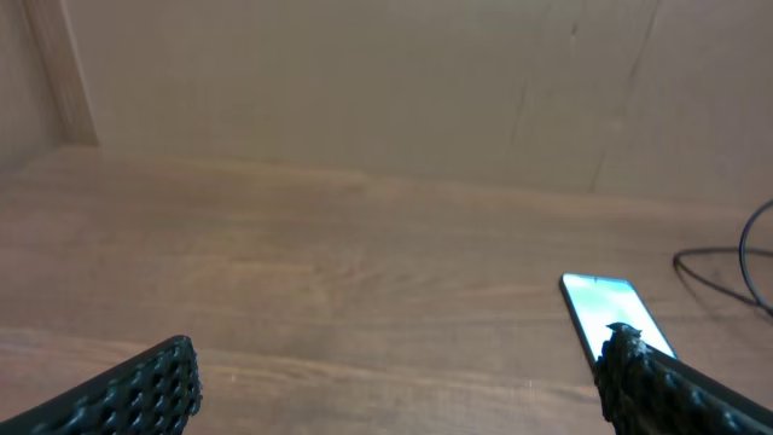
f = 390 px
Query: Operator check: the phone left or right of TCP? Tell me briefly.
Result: The answer is right.
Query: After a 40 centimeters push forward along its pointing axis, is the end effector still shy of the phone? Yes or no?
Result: no
